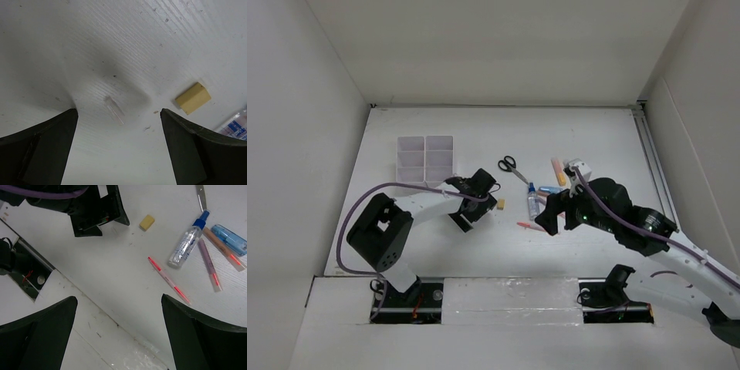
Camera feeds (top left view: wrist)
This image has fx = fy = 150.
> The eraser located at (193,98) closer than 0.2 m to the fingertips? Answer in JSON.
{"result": true}
